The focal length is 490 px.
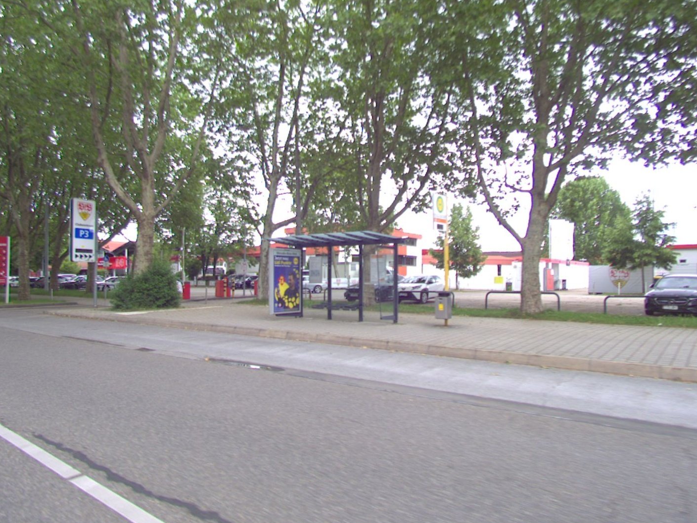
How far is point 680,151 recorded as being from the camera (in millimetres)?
17051

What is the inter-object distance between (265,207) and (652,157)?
1781 centimetres

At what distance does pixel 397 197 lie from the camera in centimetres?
2245

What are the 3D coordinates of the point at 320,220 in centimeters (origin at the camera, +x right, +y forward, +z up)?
(-282, 4835, 385)

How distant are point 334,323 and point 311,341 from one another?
2197mm

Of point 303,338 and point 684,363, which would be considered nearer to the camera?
point 684,363

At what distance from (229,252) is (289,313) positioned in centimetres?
4615

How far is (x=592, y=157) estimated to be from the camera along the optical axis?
2250 cm

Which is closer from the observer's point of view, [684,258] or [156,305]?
[156,305]

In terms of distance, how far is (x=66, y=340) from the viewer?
12333 mm

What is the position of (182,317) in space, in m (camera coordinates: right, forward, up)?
(-5.75, 16.82, -1.88)

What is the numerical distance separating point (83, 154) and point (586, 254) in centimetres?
6933

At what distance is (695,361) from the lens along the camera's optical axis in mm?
8167

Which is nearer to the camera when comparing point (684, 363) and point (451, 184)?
point (684, 363)

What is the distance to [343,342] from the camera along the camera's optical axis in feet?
37.3

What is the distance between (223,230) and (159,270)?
43.6 meters

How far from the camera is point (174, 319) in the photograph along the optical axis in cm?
1586

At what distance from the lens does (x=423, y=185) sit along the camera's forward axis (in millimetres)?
26420

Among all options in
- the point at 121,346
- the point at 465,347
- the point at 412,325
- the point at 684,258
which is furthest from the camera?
the point at 684,258

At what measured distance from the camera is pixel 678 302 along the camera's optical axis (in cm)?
1784

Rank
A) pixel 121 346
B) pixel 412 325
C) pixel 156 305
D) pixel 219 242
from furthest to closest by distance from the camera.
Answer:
pixel 219 242 > pixel 156 305 > pixel 412 325 > pixel 121 346

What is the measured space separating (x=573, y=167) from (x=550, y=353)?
16.5 meters

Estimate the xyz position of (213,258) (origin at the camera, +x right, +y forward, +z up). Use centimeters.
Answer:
(-1747, 6328, 38)
